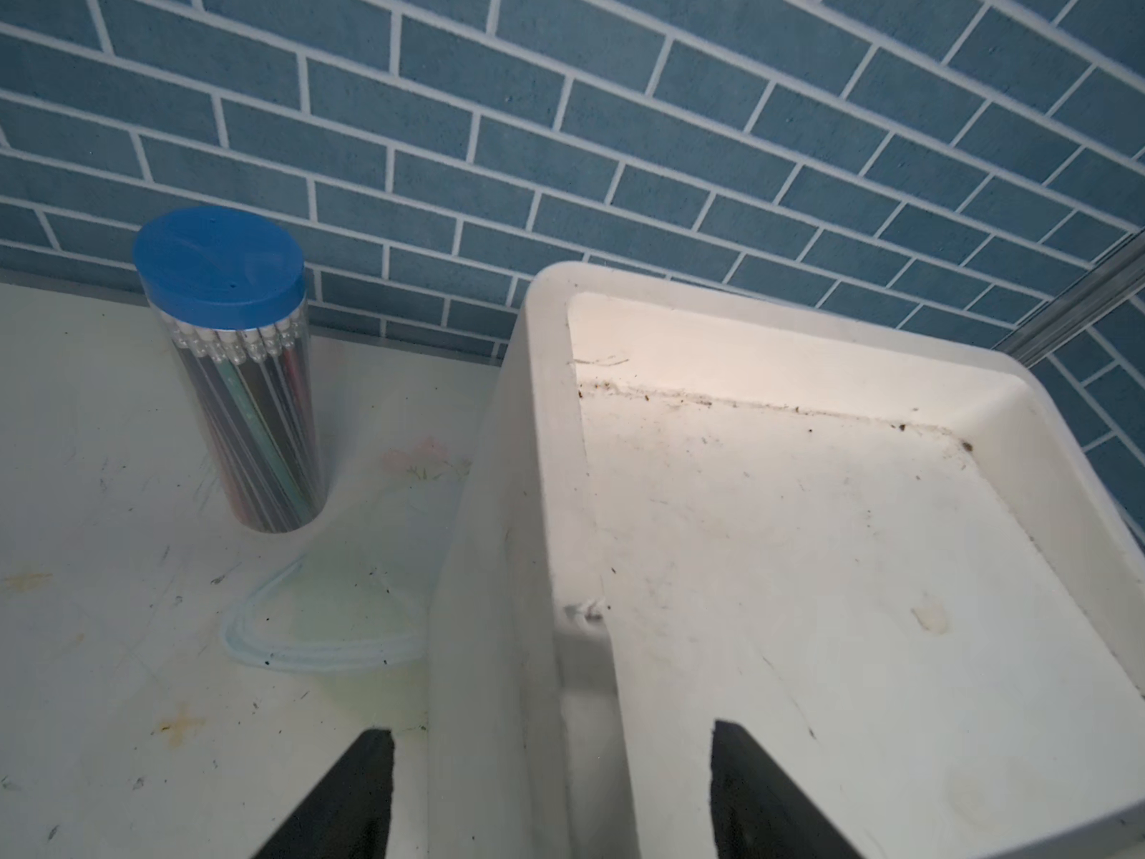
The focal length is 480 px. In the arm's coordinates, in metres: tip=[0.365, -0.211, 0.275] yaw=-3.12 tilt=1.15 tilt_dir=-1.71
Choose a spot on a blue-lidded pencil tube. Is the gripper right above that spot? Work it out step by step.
Blue-lidded pencil tube: pixel (219, 263)
Spot straight below the gripper: (406, 815)
Error right in the image: about -0.136 m
Error up in the image: about 0.183 m
Image right, in the arm's axes = (cos(yaw), sin(yaw)) = (cos(-3.12), sin(-3.12)) = (-1.000, -0.022)
Image up, in the arm's axes = (-sin(yaw), cos(yaw)) = (0.022, -1.000)
Move = error right * image right + error up * image up = -0.136 * (-1.000, -0.022) + 0.183 * (0.022, -1.000) = (0.140, -0.180) m
New position = tip + move = (0.365, -0.211) + (0.140, -0.180) = (0.505, -0.391) m
Length of the move = sqrt(0.140^2 + (-0.180)^2) = 0.228 m
Lined up (within 0.02 m)? 0.228 >= 0.02, so no
